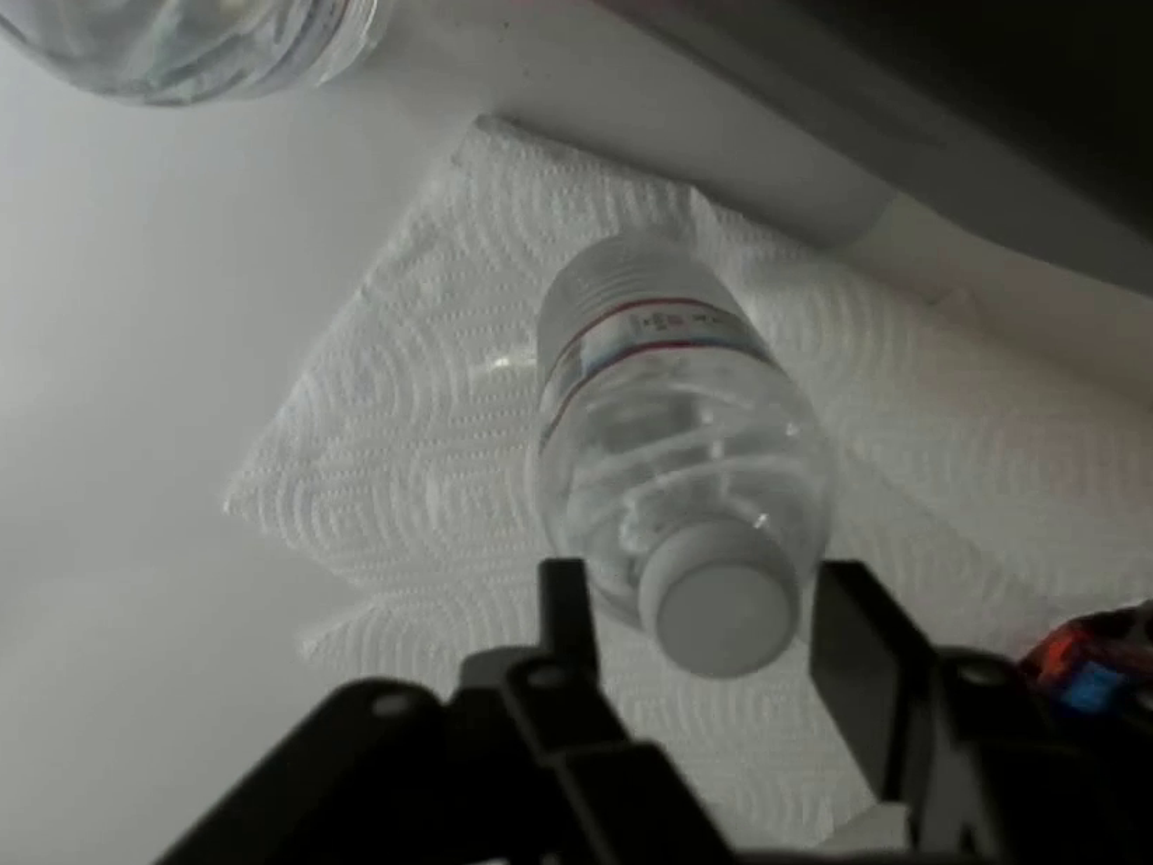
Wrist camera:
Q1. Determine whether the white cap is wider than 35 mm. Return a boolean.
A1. false

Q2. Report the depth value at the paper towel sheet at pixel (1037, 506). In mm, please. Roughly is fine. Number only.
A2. 349

